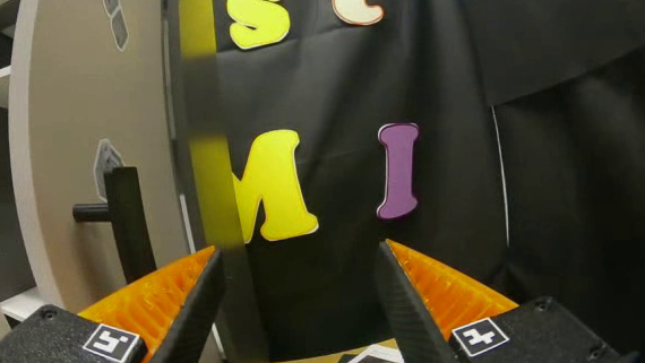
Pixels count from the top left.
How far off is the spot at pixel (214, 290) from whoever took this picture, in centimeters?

That's 13.4 cm.

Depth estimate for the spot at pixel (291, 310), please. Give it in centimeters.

The camera is 87.4 cm from the spot at pixel (291, 310).

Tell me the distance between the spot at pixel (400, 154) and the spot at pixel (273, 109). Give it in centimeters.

I get 36.3 cm.

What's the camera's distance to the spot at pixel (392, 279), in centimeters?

Its depth is about 13.2 cm.

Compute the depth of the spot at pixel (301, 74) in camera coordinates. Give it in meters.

Around 0.852 m.

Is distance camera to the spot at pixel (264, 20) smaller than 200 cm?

yes

